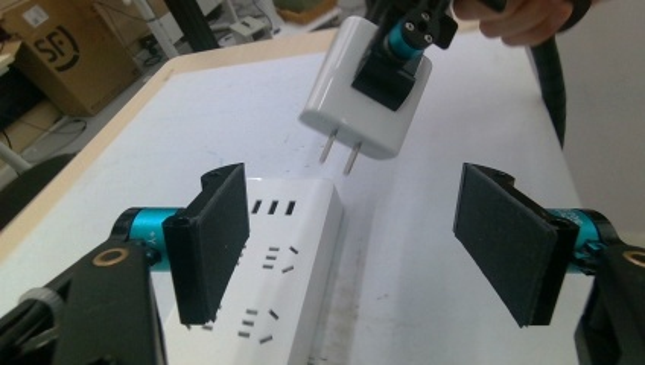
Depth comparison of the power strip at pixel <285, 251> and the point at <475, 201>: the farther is the power strip at pixel <285, 251>.
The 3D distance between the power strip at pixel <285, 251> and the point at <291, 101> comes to 22.8 cm.
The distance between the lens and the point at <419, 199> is 25.2 cm.
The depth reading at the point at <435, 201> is 24.7 cm.
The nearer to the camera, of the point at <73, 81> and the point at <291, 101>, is the point at <291, 101>.
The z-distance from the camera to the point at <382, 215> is 25.1 cm.
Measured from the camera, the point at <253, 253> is 22.2 cm away.
